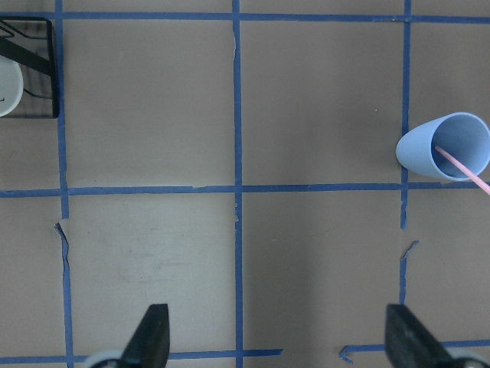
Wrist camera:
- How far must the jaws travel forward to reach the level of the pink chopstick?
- About 26.4 cm
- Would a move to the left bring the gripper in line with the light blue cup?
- No
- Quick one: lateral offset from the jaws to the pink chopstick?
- 23.9 cm right
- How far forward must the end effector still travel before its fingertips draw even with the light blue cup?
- About 30.4 cm
